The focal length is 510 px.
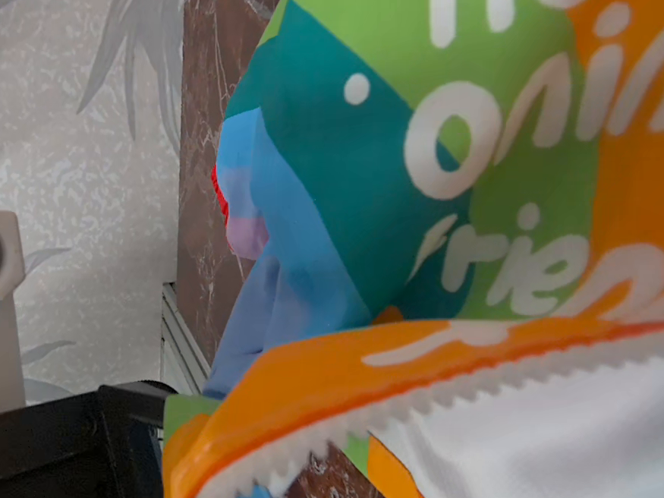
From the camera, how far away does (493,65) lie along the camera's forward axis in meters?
0.135

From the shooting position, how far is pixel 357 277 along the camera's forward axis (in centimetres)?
16.6

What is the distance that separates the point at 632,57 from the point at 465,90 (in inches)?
1.21

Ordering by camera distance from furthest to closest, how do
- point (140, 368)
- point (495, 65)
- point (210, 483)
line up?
point (140, 368)
point (495, 65)
point (210, 483)

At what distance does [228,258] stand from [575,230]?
334mm

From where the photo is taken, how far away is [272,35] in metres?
0.178

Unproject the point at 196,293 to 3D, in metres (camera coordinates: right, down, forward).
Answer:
(-0.148, 0.045, 0.538)

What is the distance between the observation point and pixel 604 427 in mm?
170

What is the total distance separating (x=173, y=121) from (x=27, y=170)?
0.610ft

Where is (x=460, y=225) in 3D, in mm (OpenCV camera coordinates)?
(32, -6, 153)

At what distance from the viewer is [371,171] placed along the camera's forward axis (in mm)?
154

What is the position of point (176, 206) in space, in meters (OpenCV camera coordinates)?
(-0.204, -0.052, 0.644)

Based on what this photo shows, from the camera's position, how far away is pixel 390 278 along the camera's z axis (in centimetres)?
16.4

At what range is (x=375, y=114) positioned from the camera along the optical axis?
15.1 centimetres

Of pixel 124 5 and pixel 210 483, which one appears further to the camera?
pixel 124 5

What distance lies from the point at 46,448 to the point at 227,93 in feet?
1.094

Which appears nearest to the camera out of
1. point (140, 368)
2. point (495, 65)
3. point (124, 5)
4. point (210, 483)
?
point (210, 483)

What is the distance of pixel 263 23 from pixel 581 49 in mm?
263

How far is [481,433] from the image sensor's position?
20.5 centimetres

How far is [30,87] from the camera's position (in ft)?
1.686

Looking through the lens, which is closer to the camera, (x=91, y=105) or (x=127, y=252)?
(x=91, y=105)

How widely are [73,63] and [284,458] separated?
572mm

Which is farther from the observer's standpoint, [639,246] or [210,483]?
[639,246]
